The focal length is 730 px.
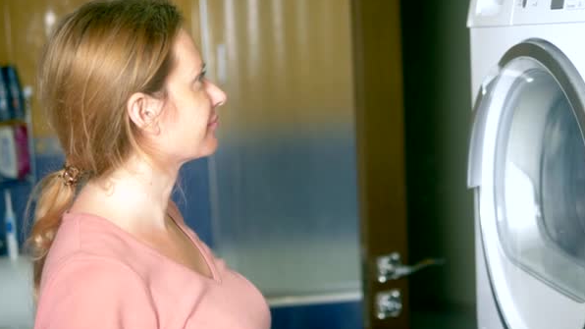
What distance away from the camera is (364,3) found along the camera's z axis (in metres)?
1.59

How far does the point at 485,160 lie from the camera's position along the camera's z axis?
53.2 inches

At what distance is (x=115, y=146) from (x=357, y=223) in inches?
70.0

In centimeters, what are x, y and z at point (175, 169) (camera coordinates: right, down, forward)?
(-19, 1, 121)

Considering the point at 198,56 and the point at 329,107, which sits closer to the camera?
the point at 198,56

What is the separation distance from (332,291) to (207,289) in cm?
169

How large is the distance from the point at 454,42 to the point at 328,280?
134 cm

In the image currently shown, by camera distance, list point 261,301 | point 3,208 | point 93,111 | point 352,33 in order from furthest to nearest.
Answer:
point 3,208 → point 352,33 → point 261,301 → point 93,111

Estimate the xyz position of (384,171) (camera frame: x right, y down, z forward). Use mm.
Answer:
(209, 16, 1663)

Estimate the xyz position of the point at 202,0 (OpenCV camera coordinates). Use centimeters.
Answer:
(-32, -58, 259)

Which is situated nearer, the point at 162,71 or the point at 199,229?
the point at 162,71

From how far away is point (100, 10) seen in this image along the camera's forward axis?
1.09 m

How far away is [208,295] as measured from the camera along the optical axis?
1.16 m

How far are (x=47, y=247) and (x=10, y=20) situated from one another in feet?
4.95

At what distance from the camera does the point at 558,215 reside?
4.09 ft

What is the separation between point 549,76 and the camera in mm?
1164

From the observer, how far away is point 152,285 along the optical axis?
1.06 meters

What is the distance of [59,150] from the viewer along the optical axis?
2.54 metres

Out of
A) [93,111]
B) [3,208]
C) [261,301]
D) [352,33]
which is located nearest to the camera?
[93,111]

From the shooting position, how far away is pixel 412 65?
1842 mm

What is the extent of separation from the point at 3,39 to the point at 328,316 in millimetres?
1541

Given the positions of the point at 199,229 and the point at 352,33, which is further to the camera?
the point at 199,229

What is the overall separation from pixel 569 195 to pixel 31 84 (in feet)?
6.30
